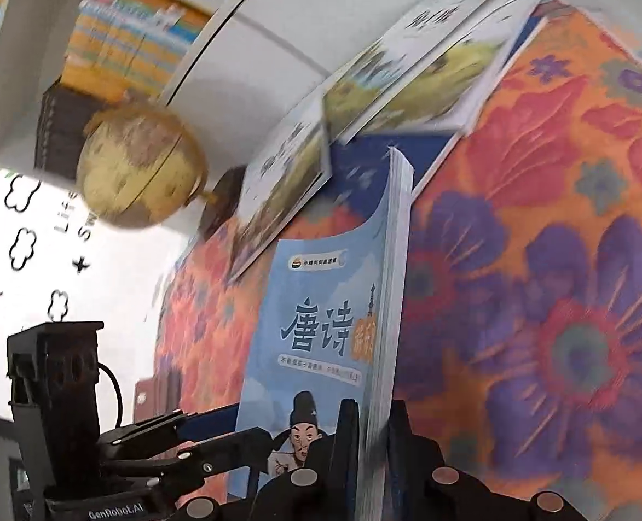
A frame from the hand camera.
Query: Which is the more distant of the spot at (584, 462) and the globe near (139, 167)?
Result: The globe near (139, 167).
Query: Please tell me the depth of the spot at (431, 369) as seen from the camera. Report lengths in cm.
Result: 14.5 centimeters.
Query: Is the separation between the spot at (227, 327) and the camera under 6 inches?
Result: No.
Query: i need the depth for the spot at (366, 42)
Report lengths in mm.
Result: 387 millimeters.
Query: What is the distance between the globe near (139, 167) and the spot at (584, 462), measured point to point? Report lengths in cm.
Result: 47.5 centimeters.
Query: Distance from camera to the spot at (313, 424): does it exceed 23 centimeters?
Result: No.
